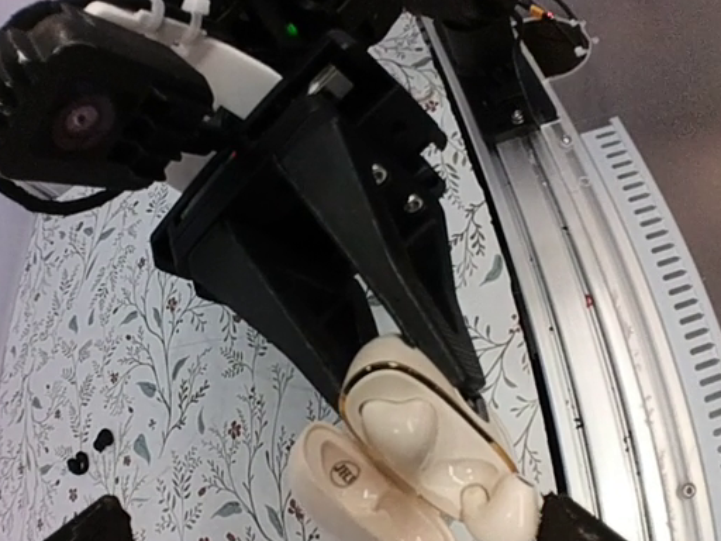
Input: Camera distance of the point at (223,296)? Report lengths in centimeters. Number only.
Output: 13.3
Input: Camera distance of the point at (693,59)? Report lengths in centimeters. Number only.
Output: 34.5
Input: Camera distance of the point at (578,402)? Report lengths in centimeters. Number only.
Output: 28.2
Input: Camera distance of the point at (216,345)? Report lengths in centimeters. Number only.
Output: 42.0
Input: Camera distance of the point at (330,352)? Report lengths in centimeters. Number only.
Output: 12.3
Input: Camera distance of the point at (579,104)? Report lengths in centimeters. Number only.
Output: 37.5
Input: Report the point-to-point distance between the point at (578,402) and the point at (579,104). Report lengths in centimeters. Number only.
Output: 25.2
